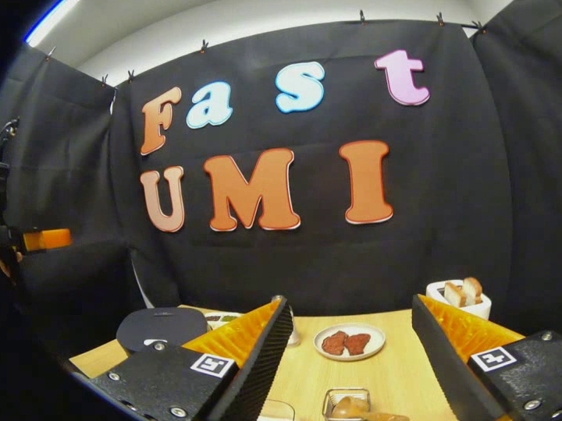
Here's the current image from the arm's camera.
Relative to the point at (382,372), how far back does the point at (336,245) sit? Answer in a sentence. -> The gap is 15.3 in.
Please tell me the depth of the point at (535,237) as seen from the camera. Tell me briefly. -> About 19.4 in from the camera.
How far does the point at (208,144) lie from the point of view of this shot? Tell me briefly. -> Somewhere near 35.9 in.
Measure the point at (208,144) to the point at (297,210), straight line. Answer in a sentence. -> That's roughly 17.4 in.
